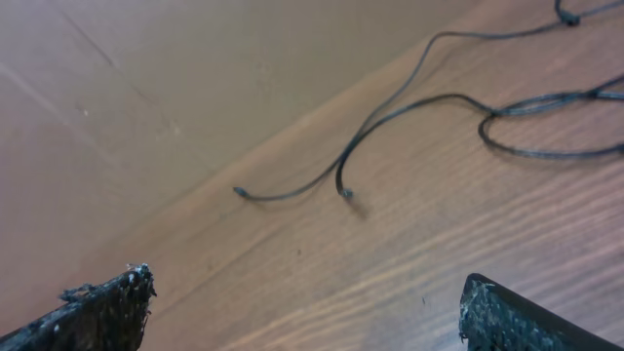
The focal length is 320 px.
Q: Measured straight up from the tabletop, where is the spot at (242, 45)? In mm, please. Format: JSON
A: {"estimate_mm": 157}
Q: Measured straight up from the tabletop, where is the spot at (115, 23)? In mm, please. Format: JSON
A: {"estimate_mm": 286}
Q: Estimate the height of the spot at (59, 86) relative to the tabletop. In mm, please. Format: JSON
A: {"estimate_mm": 268}
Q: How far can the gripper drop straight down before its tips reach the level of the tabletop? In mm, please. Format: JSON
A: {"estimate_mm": 156}
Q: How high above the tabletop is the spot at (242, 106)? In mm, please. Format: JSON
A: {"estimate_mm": 76}
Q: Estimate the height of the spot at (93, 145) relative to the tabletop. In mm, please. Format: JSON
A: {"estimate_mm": 169}
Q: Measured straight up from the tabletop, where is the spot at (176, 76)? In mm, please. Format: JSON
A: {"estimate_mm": 177}
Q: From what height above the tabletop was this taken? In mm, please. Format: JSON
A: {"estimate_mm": 230}
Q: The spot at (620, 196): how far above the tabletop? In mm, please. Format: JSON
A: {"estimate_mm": 0}
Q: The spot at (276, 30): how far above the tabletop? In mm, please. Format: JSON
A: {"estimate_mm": 145}
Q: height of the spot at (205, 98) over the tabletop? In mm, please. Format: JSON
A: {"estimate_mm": 122}
